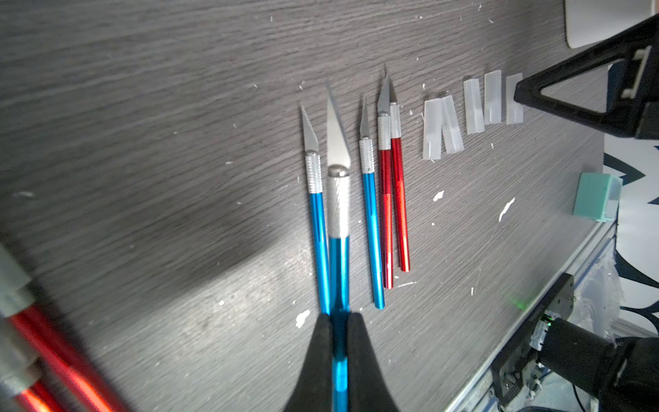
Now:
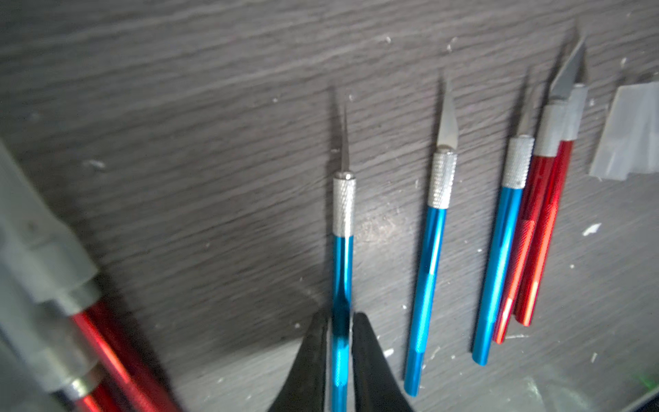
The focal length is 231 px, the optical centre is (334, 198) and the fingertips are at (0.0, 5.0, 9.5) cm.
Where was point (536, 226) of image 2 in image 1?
[393, 197]
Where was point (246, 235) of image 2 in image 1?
[165, 234]
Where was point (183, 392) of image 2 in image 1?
[123, 381]
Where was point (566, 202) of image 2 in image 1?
[414, 179]
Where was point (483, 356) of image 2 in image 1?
[380, 301]
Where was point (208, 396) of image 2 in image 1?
[147, 381]
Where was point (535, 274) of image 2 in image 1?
[402, 232]
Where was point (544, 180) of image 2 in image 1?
[388, 165]
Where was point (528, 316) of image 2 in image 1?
[406, 264]
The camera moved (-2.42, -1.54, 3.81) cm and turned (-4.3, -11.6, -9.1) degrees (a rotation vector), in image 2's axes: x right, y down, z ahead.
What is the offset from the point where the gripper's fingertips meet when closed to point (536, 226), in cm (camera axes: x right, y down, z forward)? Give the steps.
Same point in image 1: (393, 197)
Lens distortion: small
With the camera's turn undone = (393, 197) rotated by (4.3, 11.6, 9.1) degrees = (447, 193)
Disparity in x = 447 - 536 = -89 px
Pixels from centre = 447 - 334 = 113 px
Depth = (focal length * move right - pixels from centre * move ahead) / disparity = (231 * (-2.42) - 113 * 3.81) / (-89) = (-559.02 - 430.53) / (-89) = -989.55 / (-89) = 11.1 cm
Right of the camera ≈ 9.8 cm
Down from the camera ≈ 1.2 cm
From the fingertips = (right, down, depth) - fingertips = (9.8, 1.2, 11.1) - (0.0, 5.0, 9.5) = (9.8, -3.8, 1.6) cm
Is that point where the fingertips would close? no
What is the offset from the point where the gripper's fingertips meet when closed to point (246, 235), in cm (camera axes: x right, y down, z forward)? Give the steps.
Same point in image 1: (165, 234)
Lens distortion: small
With the camera's turn undone = (165, 234) rotated by (4.3, 11.6, 9.1) degrees = (227, 193)
Disparity in y = 193 - 235 = -42 px
Pixels from centre = 193 - 198 = -5 px
Depth = (focal length * move down - pixels from centre * move ahead) / disparity = (231 * (-1.54) - (-5) * 3.81) / (-42) = (-355.74 - (-19.05)) / (-42) = -336.69 / (-42) = 8.0 cm
Right of the camera = (x - centre x) * depth / focal length = (246 - 334) * 8.0 / 231 = -3.0 cm
Down from the camera = (y - centre y) * depth / focal length = (235 - 198) * 8.0 / 231 = 1.3 cm
From the fingertips = (right, down, depth) - fingertips = (-3.0, 1.3, 8.0) - (0.0, 5.0, 9.5) = (-3.0, -3.7, -1.5) cm
Is that point where the fingertips would close? no
